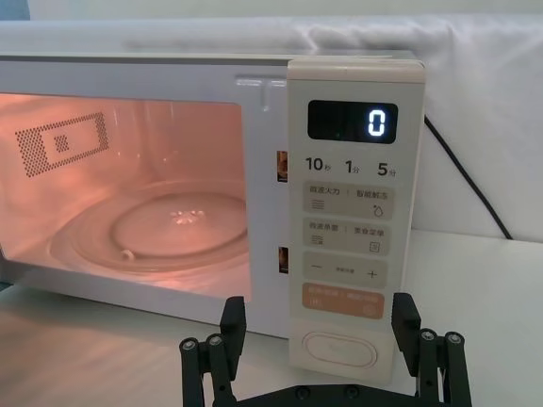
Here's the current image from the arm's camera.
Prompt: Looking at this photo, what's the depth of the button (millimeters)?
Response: 284 mm.

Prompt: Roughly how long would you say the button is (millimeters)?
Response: 57 mm.

